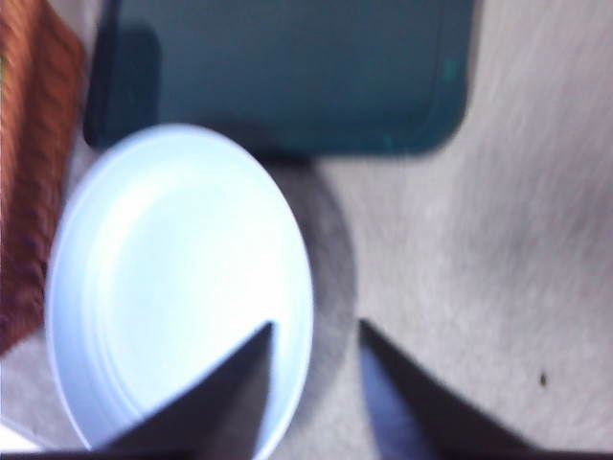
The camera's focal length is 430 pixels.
Operator: The point at <306, 418> farther than the point at <201, 415> by (cm)? Tell me briefly.
Robot: Approximately 14.2 centimeters.
Operator: Locate the plate with one point.
Robot: <163, 277>
